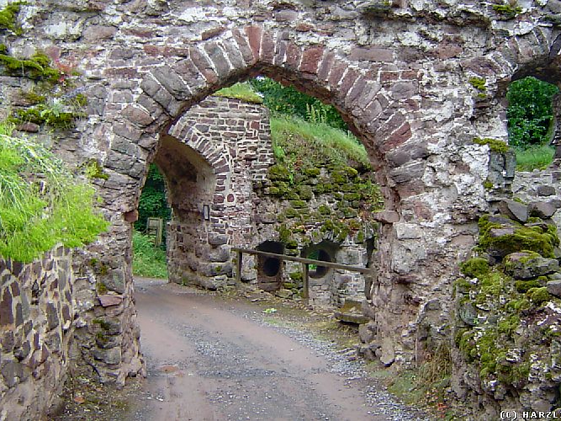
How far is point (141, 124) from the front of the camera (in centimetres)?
596

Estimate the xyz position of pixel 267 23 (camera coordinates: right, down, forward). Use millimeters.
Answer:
(-117, -1737, 6094)

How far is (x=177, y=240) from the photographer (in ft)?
42.3

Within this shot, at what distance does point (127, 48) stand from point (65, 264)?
2.13 metres

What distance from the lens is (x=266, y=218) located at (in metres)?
12.1

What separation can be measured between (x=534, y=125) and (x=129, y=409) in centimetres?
1055

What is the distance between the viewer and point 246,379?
6.38 meters

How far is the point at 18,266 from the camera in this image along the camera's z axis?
3677mm

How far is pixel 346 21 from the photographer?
621 cm

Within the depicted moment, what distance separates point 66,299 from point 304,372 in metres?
2.69

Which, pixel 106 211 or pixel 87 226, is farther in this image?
pixel 106 211

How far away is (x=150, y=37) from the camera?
19.6 ft

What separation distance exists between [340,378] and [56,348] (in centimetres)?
284

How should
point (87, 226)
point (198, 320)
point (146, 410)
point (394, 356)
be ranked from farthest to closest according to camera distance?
point (198, 320) → point (394, 356) → point (146, 410) → point (87, 226)

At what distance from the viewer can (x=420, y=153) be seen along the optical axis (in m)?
6.25

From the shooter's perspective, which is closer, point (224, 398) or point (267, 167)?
point (224, 398)

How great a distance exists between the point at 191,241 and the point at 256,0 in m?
6.95

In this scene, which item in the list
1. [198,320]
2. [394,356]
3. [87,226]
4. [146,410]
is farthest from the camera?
[198,320]

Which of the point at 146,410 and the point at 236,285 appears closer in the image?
the point at 146,410

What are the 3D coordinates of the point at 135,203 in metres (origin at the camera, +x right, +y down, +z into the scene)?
(-1.35, -0.07, 6.15)

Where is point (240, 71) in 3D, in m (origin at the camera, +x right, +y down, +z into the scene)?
(-0.37, -1.30, 6.11)

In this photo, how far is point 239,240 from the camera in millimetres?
11932

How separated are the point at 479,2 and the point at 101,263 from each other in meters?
4.30
